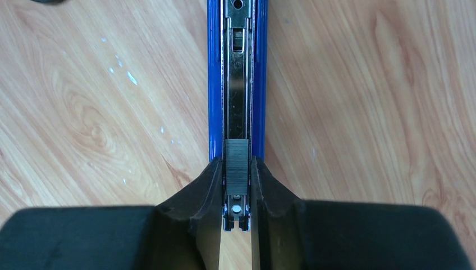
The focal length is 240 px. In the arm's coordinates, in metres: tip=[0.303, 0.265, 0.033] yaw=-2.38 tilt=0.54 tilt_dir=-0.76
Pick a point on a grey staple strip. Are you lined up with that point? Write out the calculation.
Grey staple strip: pixel (235, 144)
Spot straight below the gripper: (228, 150)
Offset right in the picture ≈ 0.006 m
Offset up in the picture ≈ 0.016 m
Picture right, in the arm's axes = (cos(yaw), sin(yaw)) = (cos(-2.38), sin(-2.38)) = (-0.724, -0.690)
Picture up, in the arm's axes = (-sin(yaw), cos(yaw)) = (0.690, -0.724)
Move = offset right × picture right + offset up × picture up = 0.006 × (-0.724, -0.690) + 0.016 × (0.690, -0.724) = (0.007, -0.016) m
Target = tip + move = (0.303, 0.265) + (0.007, -0.016) = (0.310, 0.249) m
Distance to move = √(0.007² + (-0.016)²) = 0.017 m
Lined up (within 0.02 m)? 0.017 < 0.02, so yes
